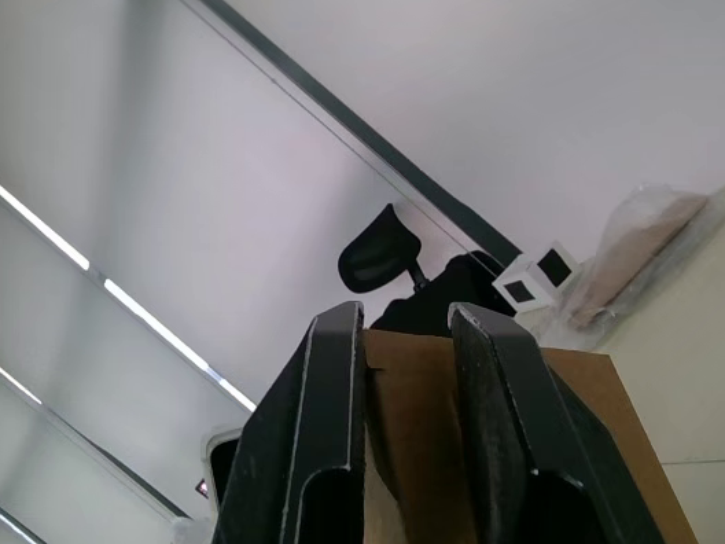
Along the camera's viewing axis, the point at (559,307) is 29.0 in out.
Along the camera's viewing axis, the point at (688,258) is 22.3 in out.
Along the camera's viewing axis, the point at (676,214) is 23.6 in out.
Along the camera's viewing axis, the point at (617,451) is 2.5 in out.
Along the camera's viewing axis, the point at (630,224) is 26.1 in out.
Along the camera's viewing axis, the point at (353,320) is 3.4 in out.
